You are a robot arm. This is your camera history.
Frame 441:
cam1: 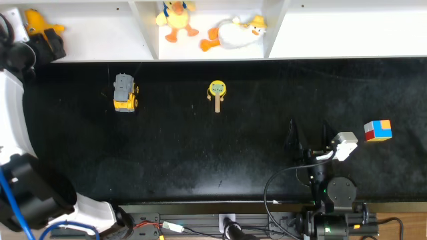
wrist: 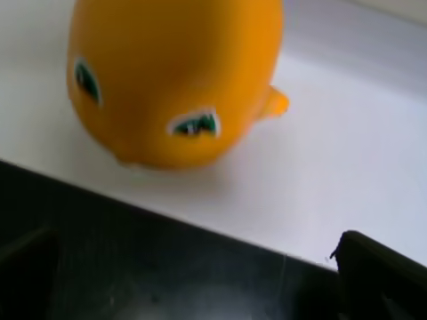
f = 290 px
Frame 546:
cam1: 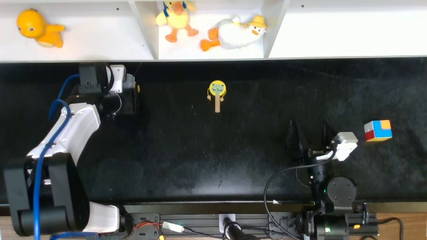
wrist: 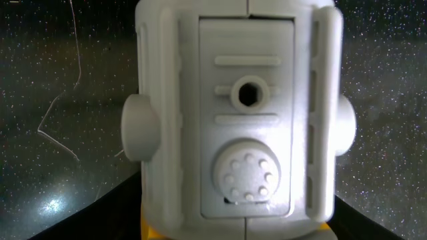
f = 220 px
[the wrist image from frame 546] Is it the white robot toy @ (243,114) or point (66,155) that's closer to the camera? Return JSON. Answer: {"value": "white robot toy @ (243,114)"}
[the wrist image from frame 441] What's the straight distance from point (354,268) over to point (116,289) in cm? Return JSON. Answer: {"value_cm": 13.9}
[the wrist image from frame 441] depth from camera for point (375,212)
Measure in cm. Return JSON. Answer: {"value_cm": 20.0}
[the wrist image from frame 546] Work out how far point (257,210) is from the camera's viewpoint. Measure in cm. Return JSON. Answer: {"value_cm": 6.1}
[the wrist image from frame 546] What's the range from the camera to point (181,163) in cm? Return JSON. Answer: {"value_cm": 5.9}
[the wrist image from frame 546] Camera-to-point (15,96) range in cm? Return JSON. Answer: {"value_cm": 10.1}
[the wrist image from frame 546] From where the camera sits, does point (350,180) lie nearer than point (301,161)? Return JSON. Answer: {"value": false}
